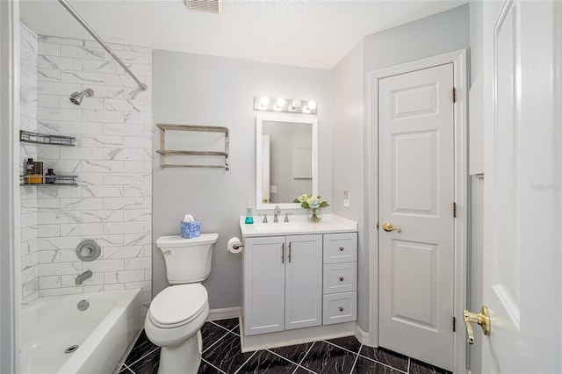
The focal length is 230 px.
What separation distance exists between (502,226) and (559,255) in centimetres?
26

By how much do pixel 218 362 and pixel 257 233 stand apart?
38.1 inches

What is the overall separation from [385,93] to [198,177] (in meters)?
1.74

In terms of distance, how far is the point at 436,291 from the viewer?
1583mm

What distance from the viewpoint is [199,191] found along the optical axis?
2131mm

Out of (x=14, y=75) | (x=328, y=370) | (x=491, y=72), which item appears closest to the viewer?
(x=14, y=75)

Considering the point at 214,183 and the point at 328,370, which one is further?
the point at 214,183

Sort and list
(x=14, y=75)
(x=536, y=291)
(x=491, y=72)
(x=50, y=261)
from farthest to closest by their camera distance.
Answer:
(x=50, y=261) → (x=491, y=72) → (x=14, y=75) → (x=536, y=291)

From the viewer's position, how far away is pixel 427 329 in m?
1.62

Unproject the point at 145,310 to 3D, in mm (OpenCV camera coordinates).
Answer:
(-1221, 1110, 2031)

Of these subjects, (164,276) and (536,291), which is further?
(164,276)

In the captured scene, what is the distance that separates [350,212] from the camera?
203cm

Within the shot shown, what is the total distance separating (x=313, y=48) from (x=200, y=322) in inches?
92.8

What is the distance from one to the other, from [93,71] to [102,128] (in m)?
0.49

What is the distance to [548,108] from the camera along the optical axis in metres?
0.32

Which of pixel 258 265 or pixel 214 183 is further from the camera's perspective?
pixel 214 183

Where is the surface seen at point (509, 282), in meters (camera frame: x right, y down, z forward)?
(0.49, 0.20, 0.49)

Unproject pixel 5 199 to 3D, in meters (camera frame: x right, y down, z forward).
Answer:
(-0.54, 0.03, 0.45)

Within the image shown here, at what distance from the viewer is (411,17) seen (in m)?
1.65

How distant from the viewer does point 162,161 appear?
2.05 m

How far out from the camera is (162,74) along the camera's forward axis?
2061 millimetres

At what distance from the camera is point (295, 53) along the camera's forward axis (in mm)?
2125

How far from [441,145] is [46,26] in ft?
10.1
